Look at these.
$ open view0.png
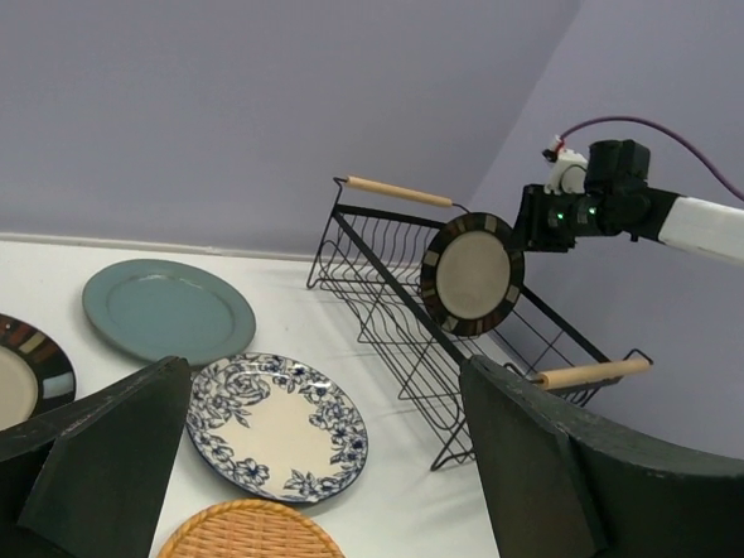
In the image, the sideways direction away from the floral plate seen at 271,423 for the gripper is right.
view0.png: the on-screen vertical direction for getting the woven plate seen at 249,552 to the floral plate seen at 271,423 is up
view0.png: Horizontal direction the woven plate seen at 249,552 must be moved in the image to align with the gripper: right.
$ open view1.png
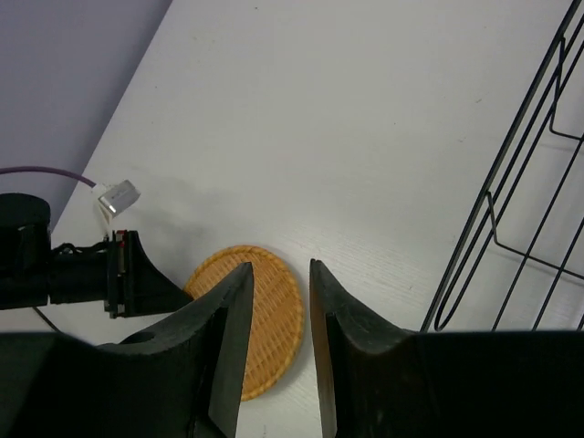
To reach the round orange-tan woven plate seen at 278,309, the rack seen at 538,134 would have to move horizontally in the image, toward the left.
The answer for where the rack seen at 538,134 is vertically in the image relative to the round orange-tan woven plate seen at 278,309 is up.
